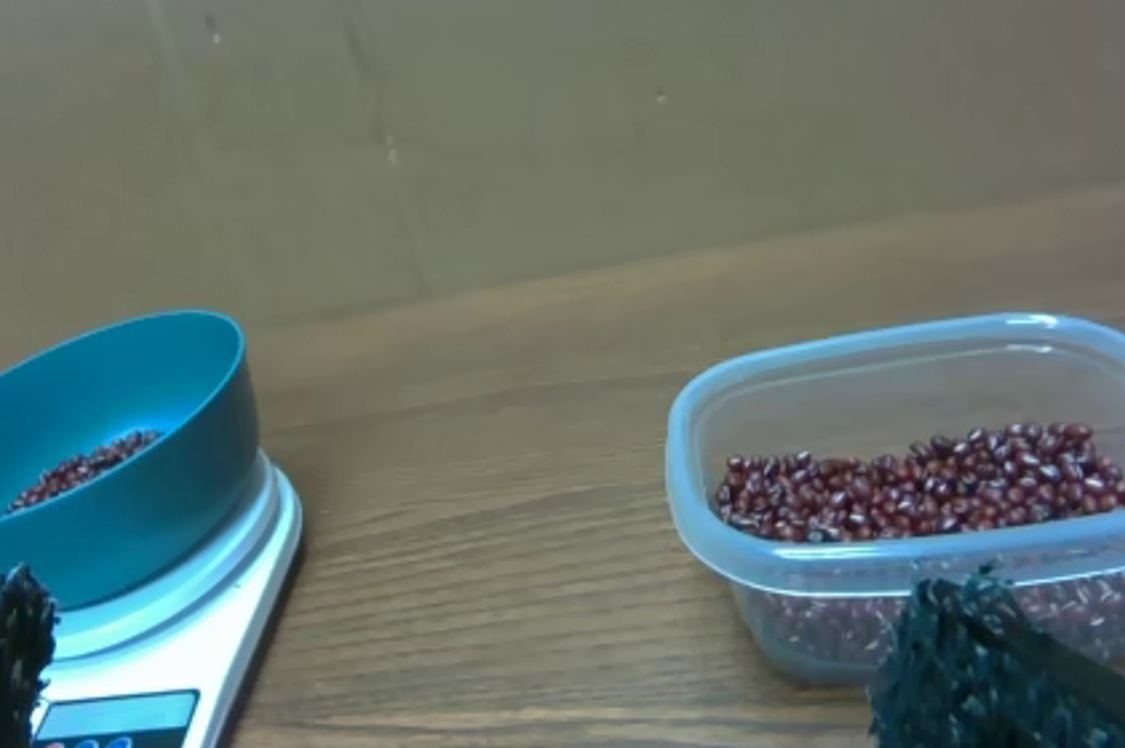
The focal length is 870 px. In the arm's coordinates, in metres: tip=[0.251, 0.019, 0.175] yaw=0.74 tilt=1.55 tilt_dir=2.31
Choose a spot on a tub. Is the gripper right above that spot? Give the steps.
Tub: at (960, 492)
Where the gripper would land: below the picture
Gap right in the picture ≈ 0.142 m
Gap up in the picture ≈ 0.188 m
Picture right, in the arm's axes = (cos(yaw), sin(yaw)) = (cos(0.74), sin(0.74)) = (0.738, 0.674)
Picture up, in the arm's axes = (-sin(yaw), cos(yaw)) = (-0.674, 0.738)
Move = gap right × picture right + gap up × picture up = 0.142 × (0.738, 0.674) + 0.188 × (-0.674, 0.738) = (-0.022, 0.234) m
New position = tip + move = (0.251, 0.019) + (-0.022, 0.234) = (0.229, 0.253) m
Distance to move = √((-0.022)² + 0.234²) = 0.235 m
Lined up (within 0.02 m)? 0.235 ≥ 0.02, so no
